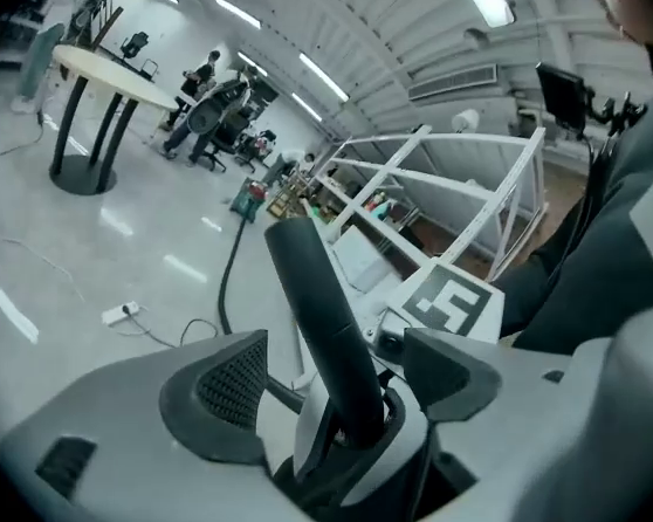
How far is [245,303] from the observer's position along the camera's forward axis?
123.9cm

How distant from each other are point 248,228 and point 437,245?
2.067m

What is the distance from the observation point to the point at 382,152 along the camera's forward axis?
2233mm

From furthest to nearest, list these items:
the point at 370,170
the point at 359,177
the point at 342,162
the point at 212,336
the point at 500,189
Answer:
the point at 359,177
the point at 342,162
the point at 370,170
the point at 212,336
the point at 500,189

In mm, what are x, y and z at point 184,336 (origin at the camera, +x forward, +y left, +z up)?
(748, 715, -390)

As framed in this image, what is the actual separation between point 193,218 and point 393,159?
6.162 ft

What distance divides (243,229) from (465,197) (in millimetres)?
2117

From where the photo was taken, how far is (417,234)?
1.608 m

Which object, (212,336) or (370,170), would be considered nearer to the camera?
(212,336)

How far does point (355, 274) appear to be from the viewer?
1.094 metres

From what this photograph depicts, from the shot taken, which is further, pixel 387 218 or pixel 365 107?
pixel 365 107

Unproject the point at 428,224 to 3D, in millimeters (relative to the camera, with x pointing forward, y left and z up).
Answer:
(1551, -999, 350)

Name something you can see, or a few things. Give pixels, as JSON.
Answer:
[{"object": "black rigid tube", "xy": [314, 299]}]

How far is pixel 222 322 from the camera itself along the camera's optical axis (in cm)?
97.6

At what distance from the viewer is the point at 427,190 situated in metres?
1.073

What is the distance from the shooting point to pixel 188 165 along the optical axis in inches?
77.90

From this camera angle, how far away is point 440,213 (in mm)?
1256

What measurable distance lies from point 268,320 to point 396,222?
3.698 ft
